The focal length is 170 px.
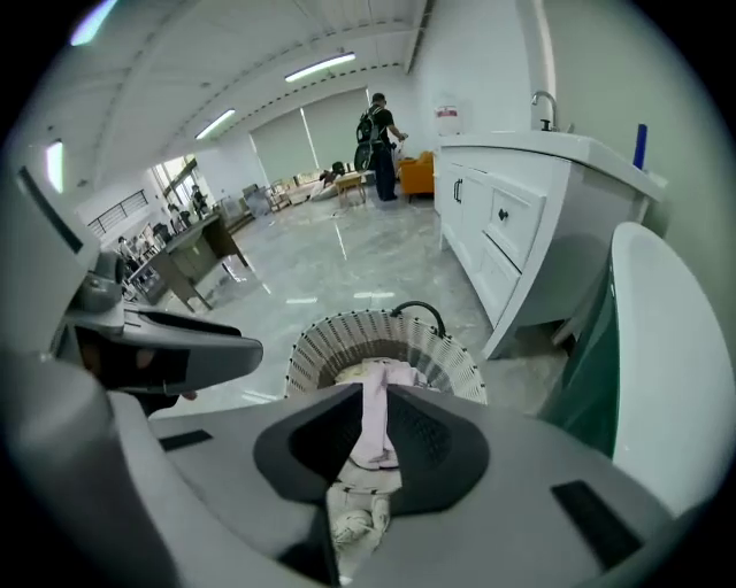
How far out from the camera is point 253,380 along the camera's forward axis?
0.813 m

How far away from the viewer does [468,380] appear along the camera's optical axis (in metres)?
0.320

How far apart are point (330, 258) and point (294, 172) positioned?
482.4 cm

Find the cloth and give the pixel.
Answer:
(376, 419)

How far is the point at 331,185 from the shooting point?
418.5 centimetres

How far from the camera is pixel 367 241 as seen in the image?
169.4 centimetres

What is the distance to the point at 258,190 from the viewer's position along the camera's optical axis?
165.75 inches

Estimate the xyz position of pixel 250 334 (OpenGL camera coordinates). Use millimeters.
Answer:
(-847, -242, -1071)

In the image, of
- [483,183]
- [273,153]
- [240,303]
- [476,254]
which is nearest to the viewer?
[483,183]

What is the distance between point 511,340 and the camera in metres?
0.700

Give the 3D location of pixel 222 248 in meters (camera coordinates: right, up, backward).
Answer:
(-1.855, 0.651, -1.747)

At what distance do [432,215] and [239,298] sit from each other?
2.343 meters

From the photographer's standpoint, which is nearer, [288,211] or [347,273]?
[347,273]

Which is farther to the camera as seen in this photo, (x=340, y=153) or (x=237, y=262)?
(x=340, y=153)

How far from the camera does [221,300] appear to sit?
153.4 centimetres

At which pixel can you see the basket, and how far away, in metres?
[322, 343], 0.483 metres

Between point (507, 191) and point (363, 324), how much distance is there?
582 mm

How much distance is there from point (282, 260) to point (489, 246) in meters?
1.938

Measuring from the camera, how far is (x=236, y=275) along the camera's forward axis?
74.34 inches
